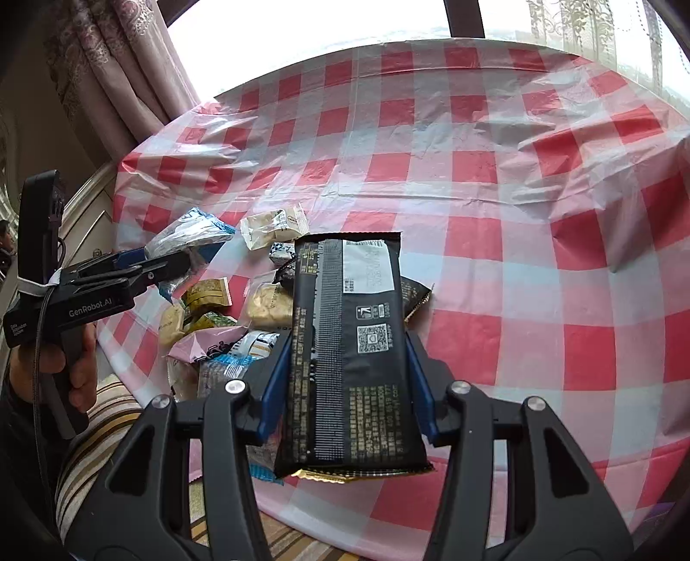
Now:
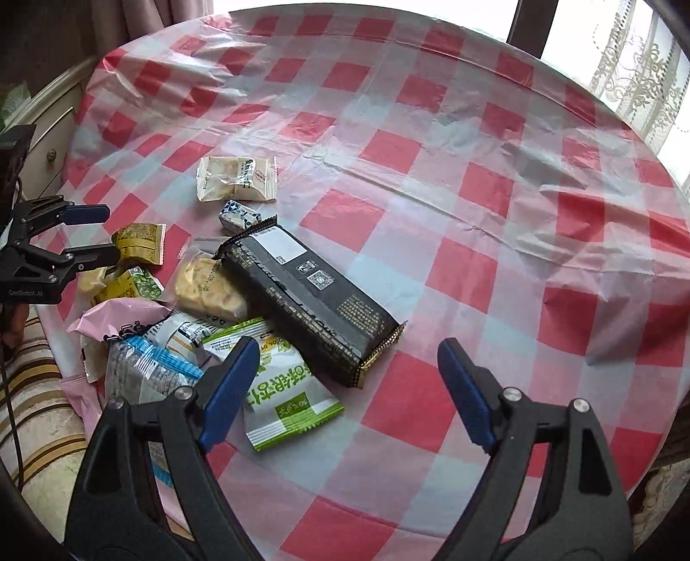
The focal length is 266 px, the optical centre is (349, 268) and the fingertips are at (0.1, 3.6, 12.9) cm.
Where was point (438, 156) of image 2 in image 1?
[426, 157]
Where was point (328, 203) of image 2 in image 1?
[351, 223]
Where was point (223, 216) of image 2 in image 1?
[272, 255]
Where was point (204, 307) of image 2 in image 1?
[274, 320]
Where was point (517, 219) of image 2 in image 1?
[507, 179]
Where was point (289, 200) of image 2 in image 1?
[320, 231]
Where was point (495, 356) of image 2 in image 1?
[522, 294]
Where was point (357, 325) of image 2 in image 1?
[393, 295]
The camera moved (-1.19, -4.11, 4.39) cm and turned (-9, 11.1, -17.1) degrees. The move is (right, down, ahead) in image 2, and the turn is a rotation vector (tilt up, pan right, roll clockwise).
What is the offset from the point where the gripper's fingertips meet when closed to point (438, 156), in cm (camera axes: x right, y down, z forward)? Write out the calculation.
Match in image 1: (426, 157)
Lens distortion: too large to triangulate
Depth by eye ≈ 26.1 cm
Right of the camera ≈ 9.8 cm
Down from the camera ≈ -12.2 cm
Offset = (right, down, depth) − fingertips = (9.8, -12.2, 26.1) − (0.1, 3.6, 12.9) = (9.7, -15.8, 13.2) cm
Would closing now pinch that exact spot? no
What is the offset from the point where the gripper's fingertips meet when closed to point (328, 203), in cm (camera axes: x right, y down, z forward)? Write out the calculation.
Match in image 1: (351, 223)
Lens distortion: small
Corrected for the turn = (351, 223) rotated by (9, -11.1, 17.1) degrees = (319, 173)
Shift in y = 173 − 203 = -30 px
Pixels from centre = 173 − 268 = -95 px
Depth = (focal length × move down − pixels from centre × move ahead) ÷ shift = (266 × (-4.11) − (-95) × 4.39) ÷ (-30) = (-1093.26 − (-417.05)) ÷ (-30) = -676.21 ÷ (-30) = 22.5 cm
Right of the camera = (x − centre x) × depth ÷ focal length = (328 − 349) × 22.5 ÷ 266 = -1.8 cm
Down from the camera = (y − centre y) × depth ÷ focal length = (203 − 268) × 22.5 ÷ 266 = -5.5 cm
Offset = (right, down, depth) − fingertips = (-1.8, -5.5, 22.5) − (0.1, 3.6, 12.9) = (-1.9, -9.1, 9.6) cm
Would closing now pinch that exact spot? no
